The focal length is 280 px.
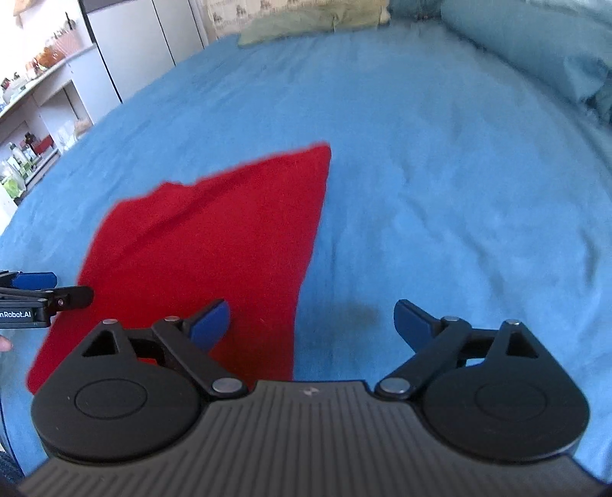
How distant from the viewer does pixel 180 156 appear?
323 millimetres

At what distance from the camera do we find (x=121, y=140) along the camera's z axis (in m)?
0.48

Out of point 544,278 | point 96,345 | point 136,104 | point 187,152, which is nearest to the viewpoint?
point 96,345

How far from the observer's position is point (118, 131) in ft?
1.73

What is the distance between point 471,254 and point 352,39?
86.7 centimetres

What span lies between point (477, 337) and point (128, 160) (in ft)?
1.58

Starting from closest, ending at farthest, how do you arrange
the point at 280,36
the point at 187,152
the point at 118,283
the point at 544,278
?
the point at 544,278 → the point at 118,283 → the point at 187,152 → the point at 280,36

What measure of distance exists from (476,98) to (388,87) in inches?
5.26

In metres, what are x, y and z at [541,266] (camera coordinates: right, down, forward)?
(0.144, 0.015, 0.134)

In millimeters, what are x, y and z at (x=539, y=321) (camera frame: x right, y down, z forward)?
(123, 43, 113)

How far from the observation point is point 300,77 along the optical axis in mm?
476

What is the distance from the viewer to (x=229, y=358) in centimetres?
13.4

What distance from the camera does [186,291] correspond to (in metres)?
0.16

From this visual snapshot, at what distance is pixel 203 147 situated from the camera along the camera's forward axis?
1.068 feet

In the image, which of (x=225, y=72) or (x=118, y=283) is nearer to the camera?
(x=118, y=283)

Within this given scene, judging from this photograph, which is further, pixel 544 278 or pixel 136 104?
pixel 136 104

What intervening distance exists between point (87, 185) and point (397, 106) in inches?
19.61

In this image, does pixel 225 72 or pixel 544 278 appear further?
pixel 225 72

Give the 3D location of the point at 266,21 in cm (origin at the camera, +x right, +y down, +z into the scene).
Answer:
(-20.1, -97.1, 95.6)

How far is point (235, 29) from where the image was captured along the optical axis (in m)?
1.22

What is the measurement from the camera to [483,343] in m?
0.08

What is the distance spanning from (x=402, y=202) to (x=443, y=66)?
1.354ft

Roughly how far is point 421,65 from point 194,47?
1.58 metres
